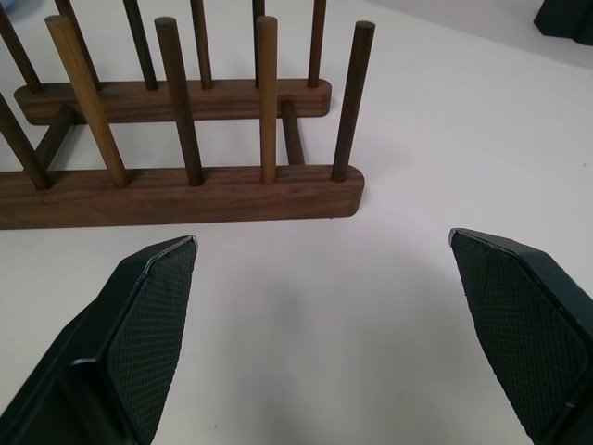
### If you measured straight from the rack @ column 186, row 185 to pixel column 151, row 123 with a ruler, what would you get? Tell me briefly.
approx 0.100 metres

### Work out how far the rack @ column 186, row 185 is from the camera's viewpoint. Tell me briefly.
Somewhere near 0.187 metres.

### Which would the camera see as farther away: pixel column 175, row 268 or pixel column 158, row 198? Tell me briefly.
Pixel column 158, row 198 is more distant.

### How far does pixel column 151, row 123 lie from the point of view of this shot? Tell me briefly.
About 0.259 metres from the camera.

### pixel column 330, row 249 further than 0.4 metres from cam
No

### am i right that pixel column 452, row 240 is further from camera than pixel column 407, row 421
No

### I'd like the distance from the camera to pixel column 82, row 222. Tell me briefly.
0.188 metres, roughly.

